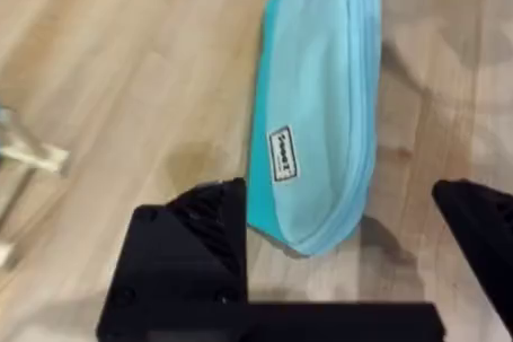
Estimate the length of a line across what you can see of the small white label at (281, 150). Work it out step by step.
True size ≈ 3.1 cm
Opposite edges: (279, 128), (286, 180)
Size in the image = √((286 − 279)² + (180 − 128)²) = 52 px
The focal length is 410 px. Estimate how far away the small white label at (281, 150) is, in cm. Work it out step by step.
Distance = focal length × true size / size in the image = 410 × 3.1 / 52 = 24.4 cm
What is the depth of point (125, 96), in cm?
31.2
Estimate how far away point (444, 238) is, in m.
0.293
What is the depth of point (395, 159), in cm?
31.4
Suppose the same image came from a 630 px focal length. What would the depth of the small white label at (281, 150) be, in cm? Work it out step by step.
Distance = focal length × true size / size in the image = 630 × 3.1 / 52 = 37.6 cm
